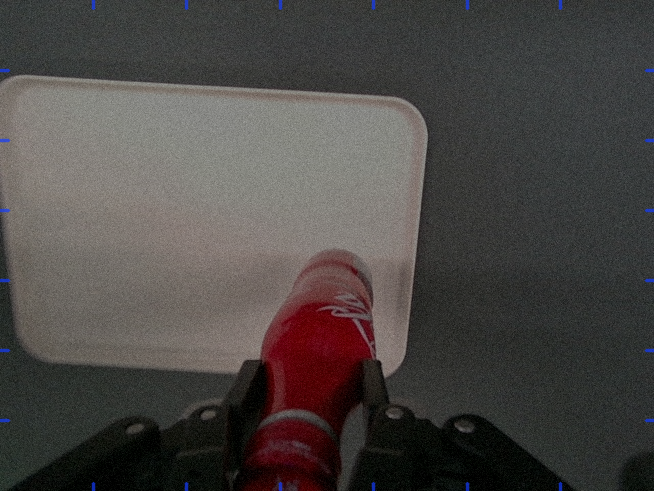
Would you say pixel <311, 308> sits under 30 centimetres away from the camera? yes
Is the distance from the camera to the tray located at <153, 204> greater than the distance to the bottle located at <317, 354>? yes
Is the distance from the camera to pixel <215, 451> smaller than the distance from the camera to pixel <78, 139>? yes
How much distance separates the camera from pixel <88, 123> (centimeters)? 35.6 centimetres
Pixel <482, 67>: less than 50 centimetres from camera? yes
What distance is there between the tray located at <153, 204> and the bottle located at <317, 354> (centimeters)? 29.1 centimetres
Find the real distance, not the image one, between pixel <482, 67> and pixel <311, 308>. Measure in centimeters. 29.9 centimetres
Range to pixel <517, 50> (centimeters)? 34.8 centimetres
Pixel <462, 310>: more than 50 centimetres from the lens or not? no
